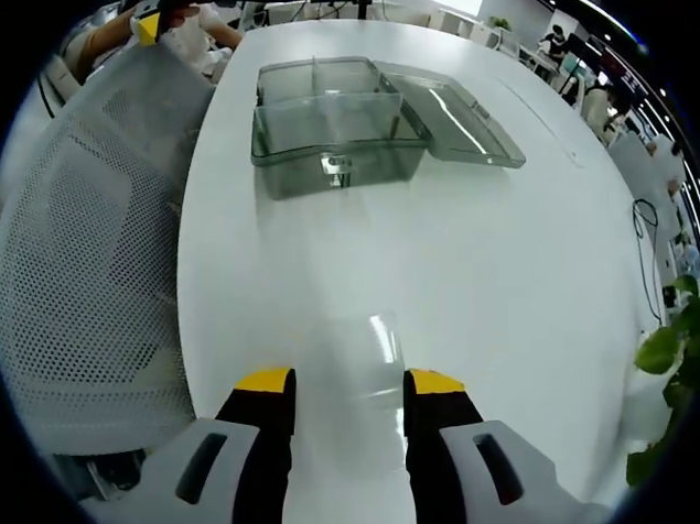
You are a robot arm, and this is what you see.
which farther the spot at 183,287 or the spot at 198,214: The spot at 198,214
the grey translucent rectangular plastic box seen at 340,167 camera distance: 14.3 centimetres
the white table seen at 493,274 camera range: 15.2 centimetres
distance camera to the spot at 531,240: 16.7 centimetres
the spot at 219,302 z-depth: 13.4 centimetres
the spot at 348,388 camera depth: 12.1 centimetres
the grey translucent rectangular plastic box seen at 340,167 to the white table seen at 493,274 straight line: 13.5 centimetres
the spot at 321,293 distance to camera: 14.1 centimetres
